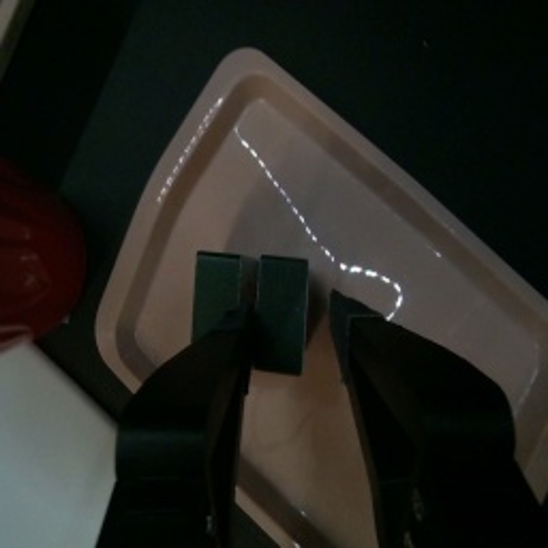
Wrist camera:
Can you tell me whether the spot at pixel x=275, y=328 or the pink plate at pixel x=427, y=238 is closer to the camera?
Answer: spot at pixel x=275, y=328
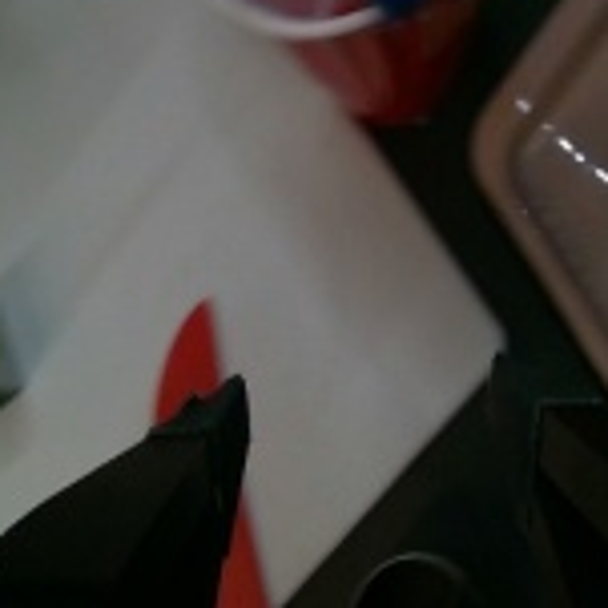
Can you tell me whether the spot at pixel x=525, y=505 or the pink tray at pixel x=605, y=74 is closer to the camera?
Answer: spot at pixel x=525, y=505
